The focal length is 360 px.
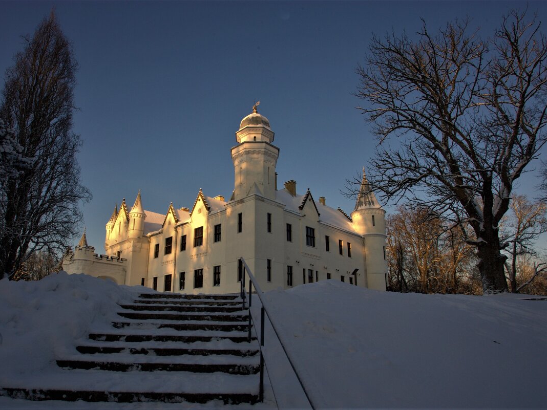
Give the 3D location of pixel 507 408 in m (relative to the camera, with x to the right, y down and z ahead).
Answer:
(3.12, 2.72, 4.91)

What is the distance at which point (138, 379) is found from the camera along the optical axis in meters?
4.80

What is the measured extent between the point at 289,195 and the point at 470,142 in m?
20.3

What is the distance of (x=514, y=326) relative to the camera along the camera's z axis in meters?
7.84

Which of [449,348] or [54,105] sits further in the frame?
[54,105]

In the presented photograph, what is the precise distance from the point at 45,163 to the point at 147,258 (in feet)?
73.8

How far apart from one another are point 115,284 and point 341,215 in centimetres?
3409

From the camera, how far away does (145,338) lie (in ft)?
20.0

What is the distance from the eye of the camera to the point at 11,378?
4551 millimetres

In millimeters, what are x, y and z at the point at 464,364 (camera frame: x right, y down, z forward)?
(3174, 2653, 6103)

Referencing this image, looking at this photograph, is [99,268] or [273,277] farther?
[99,268]

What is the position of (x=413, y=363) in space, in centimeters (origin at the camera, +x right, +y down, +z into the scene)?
(229, 261, 600)

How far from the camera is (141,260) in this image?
36.4 metres

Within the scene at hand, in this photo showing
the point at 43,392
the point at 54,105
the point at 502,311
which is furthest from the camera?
the point at 54,105

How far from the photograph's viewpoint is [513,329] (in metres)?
7.66

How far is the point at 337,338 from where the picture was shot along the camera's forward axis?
6.81 m

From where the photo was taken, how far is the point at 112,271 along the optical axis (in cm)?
3568

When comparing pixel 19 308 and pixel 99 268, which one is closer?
pixel 19 308

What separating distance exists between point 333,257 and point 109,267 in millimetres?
21932

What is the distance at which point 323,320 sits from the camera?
760 centimetres

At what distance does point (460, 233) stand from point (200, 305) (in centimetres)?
2340

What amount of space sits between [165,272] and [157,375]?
29.7 m

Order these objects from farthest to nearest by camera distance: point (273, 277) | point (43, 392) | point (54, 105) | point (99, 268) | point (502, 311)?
point (99, 268)
point (273, 277)
point (54, 105)
point (502, 311)
point (43, 392)
